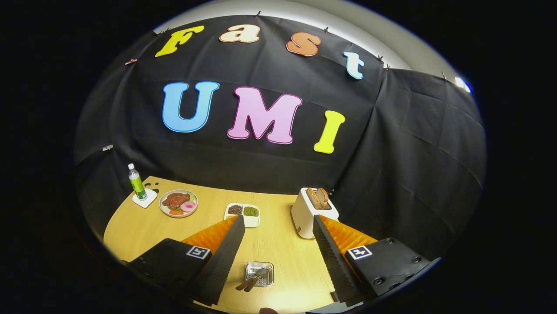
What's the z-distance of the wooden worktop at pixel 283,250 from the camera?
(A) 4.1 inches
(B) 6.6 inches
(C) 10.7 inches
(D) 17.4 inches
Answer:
D
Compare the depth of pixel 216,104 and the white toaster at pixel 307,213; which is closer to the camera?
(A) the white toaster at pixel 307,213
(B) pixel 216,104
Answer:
A
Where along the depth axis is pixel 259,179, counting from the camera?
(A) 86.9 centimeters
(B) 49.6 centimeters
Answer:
A
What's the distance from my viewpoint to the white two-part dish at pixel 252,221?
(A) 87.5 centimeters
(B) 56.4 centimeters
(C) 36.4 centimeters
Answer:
B
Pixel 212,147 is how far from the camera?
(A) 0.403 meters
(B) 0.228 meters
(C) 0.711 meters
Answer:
C
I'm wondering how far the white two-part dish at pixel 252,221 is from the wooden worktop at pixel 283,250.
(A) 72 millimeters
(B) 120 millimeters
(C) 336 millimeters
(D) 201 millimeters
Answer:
D
